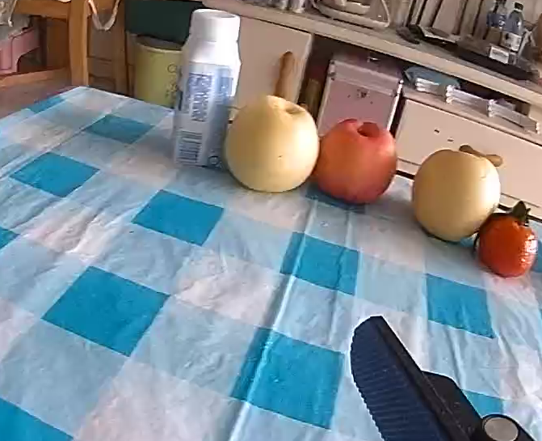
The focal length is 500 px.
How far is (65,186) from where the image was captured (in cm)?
36.5

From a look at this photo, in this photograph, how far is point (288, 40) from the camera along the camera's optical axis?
1.379 m

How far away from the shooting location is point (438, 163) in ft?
1.359

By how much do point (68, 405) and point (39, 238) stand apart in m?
0.137

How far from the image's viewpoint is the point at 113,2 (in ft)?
4.797

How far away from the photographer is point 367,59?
4.644 feet

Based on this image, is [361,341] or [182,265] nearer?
[361,341]

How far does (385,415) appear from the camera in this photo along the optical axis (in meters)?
0.101

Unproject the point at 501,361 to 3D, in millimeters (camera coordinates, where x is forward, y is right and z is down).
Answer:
(309, 163, 96)

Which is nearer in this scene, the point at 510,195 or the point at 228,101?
the point at 228,101

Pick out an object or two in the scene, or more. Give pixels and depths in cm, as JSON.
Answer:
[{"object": "checked counter", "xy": [176, 311], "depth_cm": 28.4}]

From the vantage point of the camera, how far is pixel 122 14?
1526mm

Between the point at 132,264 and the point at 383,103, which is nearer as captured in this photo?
the point at 132,264

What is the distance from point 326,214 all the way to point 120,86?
1494 millimetres

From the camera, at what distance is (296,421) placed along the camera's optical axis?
0.239 metres

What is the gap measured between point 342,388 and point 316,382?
0.052 feet

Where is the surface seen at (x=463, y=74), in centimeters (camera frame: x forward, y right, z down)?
(133.5, 57.9, -41.0)

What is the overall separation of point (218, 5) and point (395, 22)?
609 mm
